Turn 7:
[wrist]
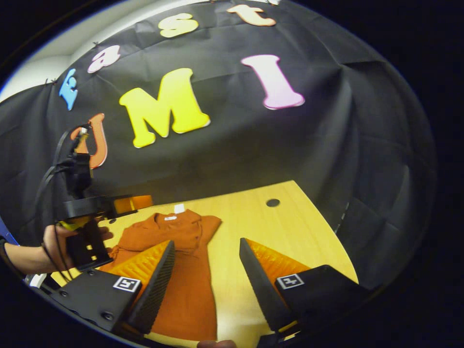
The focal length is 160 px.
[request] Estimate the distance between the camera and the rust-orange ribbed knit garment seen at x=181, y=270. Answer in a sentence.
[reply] Looking through the camera, the rust-orange ribbed knit garment seen at x=181, y=270 is about 333 mm away.
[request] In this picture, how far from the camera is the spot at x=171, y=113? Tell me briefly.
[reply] The spot at x=171, y=113 sits 548 mm from the camera.
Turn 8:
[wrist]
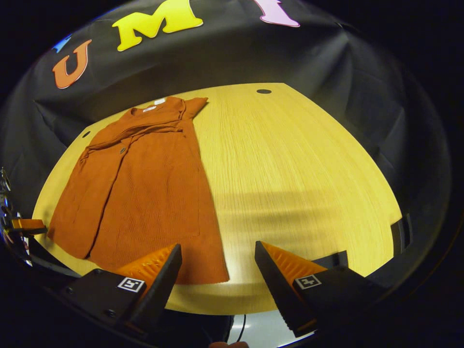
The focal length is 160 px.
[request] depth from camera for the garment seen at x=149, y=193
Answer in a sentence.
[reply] The garment seen at x=149, y=193 lies at roughly 236 mm from the camera.
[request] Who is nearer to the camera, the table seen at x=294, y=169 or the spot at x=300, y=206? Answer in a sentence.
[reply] Between the table seen at x=294, y=169 and the spot at x=300, y=206, the one that comes first in depth is the spot at x=300, y=206.
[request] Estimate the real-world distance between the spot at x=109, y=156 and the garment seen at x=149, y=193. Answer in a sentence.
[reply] The garment seen at x=149, y=193 lies at a distance from the spot at x=109, y=156 of about 222 mm.
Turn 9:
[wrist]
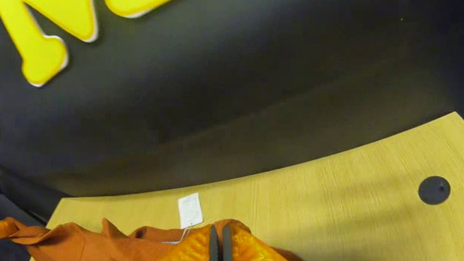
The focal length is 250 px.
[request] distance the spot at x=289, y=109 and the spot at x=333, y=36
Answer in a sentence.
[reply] The distance separating the spot at x=289, y=109 and the spot at x=333, y=36 is roughly 122 mm.
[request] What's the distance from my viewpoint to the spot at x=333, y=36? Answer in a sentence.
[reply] Along the camera's viewing axis, the spot at x=333, y=36 is 231 mm out.
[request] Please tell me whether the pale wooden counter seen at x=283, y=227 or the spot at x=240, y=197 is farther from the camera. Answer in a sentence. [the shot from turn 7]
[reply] Of the pale wooden counter seen at x=283, y=227 and the spot at x=240, y=197, the camera is farther from the spot at x=240, y=197.
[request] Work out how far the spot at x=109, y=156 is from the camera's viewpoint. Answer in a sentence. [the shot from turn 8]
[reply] Measured from the camera, the spot at x=109, y=156 is 318 mm away.
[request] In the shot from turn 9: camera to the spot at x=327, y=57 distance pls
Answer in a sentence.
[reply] Along the camera's viewing axis, the spot at x=327, y=57 is 252 mm out.
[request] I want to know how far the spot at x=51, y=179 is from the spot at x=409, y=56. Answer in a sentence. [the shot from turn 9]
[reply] The spot at x=51, y=179 and the spot at x=409, y=56 are 797 mm apart.
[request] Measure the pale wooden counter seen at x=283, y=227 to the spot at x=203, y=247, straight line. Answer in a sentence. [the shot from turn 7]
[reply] The pale wooden counter seen at x=283, y=227 and the spot at x=203, y=247 sit about 251 mm from each other.
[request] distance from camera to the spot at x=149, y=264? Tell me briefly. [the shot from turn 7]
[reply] The spot at x=149, y=264 sits 86 mm from the camera.
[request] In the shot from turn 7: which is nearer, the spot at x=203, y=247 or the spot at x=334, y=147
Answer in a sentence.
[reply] For the spot at x=203, y=247 versus the spot at x=334, y=147, closer to the camera is the spot at x=203, y=247.
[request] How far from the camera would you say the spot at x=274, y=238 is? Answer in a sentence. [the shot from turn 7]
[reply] From where the picture was taken, the spot at x=274, y=238 is about 407 mm away.
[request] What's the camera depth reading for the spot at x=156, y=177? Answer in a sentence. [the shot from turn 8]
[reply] The picture puts the spot at x=156, y=177 at a depth of 259 mm.
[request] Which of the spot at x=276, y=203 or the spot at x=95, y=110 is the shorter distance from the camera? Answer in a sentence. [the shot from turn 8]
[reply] Of the spot at x=276, y=203 and the spot at x=95, y=110, the one in front from the camera's view is the spot at x=276, y=203.
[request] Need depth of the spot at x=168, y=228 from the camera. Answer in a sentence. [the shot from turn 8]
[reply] From where the picture was taken, the spot at x=168, y=228 is about 194 mm away.
